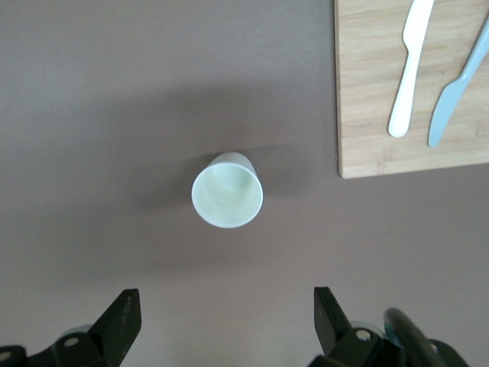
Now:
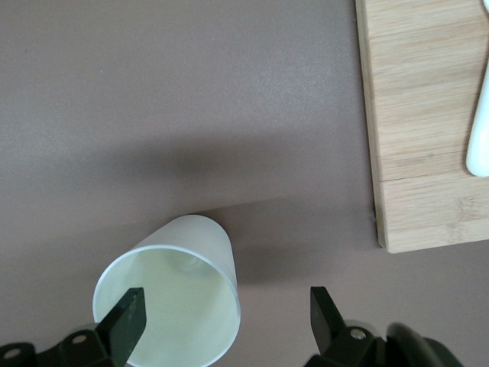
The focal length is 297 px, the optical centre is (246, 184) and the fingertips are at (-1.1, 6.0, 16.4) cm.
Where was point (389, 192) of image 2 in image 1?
[345, 143]
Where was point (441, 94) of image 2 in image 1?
[377, 89]
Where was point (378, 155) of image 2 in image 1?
[340, 122]
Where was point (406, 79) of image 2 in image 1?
[359, 79]
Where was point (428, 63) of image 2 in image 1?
[371, 71]
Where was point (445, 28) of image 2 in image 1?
[382, 52]
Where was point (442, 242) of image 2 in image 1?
[373, 173]
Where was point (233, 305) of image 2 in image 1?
[260, 191]
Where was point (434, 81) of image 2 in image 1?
[374, 81]
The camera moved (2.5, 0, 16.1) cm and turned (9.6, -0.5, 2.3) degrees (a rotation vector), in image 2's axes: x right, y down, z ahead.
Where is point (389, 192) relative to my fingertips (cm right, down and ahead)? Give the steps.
Same point in image 1: (345, 143)
Lens distortion: small
Corrected for the turn = (345, 143) rotated by (-9.6, 0.5, -2.3) degrees = (346, 189)
Disparity in x = 346 - 389 = -43 px
Pixels from centre = 346 - 246 = 100 px
Depth = (focal length * move right - pixels from centre * move ahead) / disparity = (297 * 2.5 - 100 * 16.1) / (-43) = (742.5 - 1610) / (-43) = -867.5 / (-43) = 20.2 cm
Right of the camera = (x - centre x) * depth / focal length = (389 - 246) * 20.2 / 297 = 9.7 cm
Down from the camera = (y - centre y) * depth / focal length = (192 - 184) * 20.2 / 297 = 0.5 cm
Offset = (right, down, depth) - fingertips = (9.7, 0.5, 20.2) - (-1.1, 6.0, 16.4) = (10.8, -5.5, 3.8) cm
Between the fingers? no
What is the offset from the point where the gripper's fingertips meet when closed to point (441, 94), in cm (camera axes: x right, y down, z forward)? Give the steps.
Same point in image 1: (377, 89)
Lens distortion: small
Corrected for the turn = (377, 89) rotated by (-9.6, 0.5, -2.3) degrees = (372, 136)
Disparity in x = 372 - 441 = -69 px
Pixels from centre = 372 - 246 = 126 px
Depth = (focal length * move right - pixels from centre * move ahead) / disparity = (297 * 2.5 - 126 * 16.1) / (-69) = (742.5 - 2028.6) / (-69) = -1286.1 / (-69) = 18.6 cm
Right of the camera: about 12.4 cm
Down from the camera: about -5.8 cm
Offset = (right, down, depth) - fingertips = (12.4, -5.8, 18.6) - (-1.1, 6.0, 16.4) = (13.5, -11.8, 2.2) cm
Between the fingers? no
